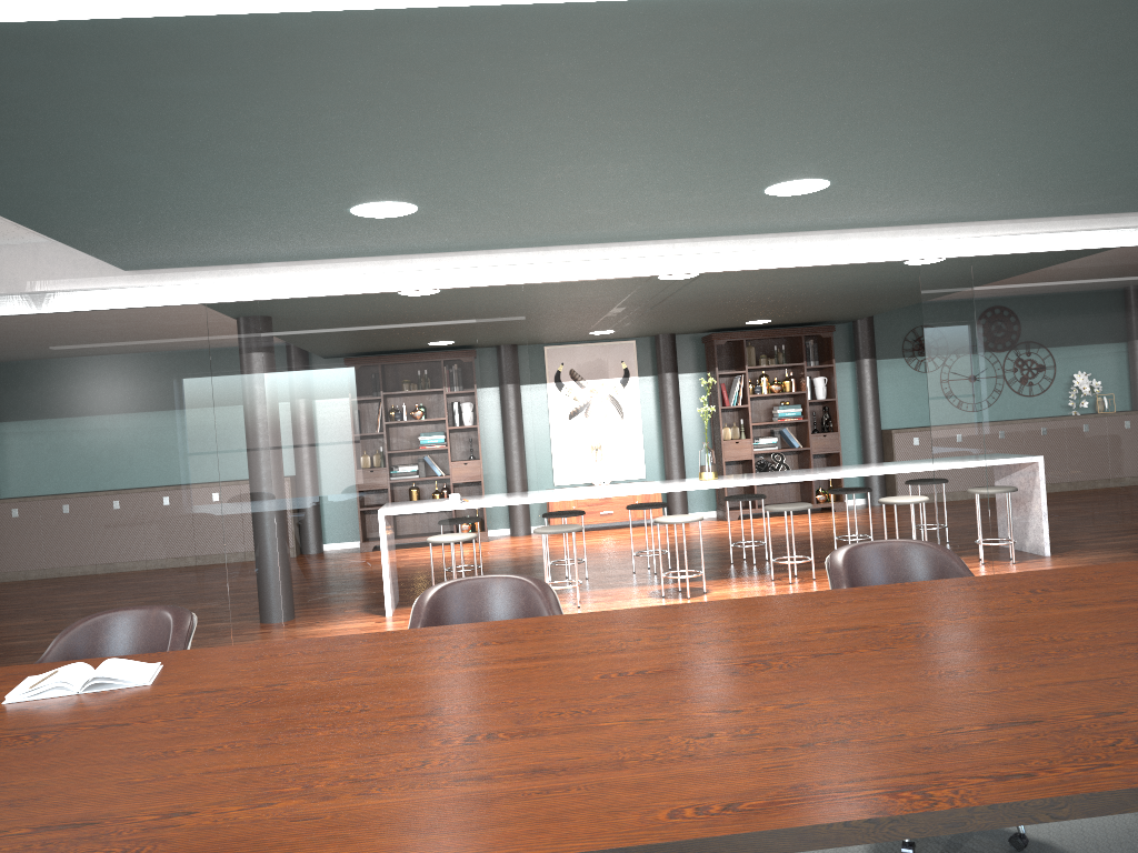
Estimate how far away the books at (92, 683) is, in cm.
213.4
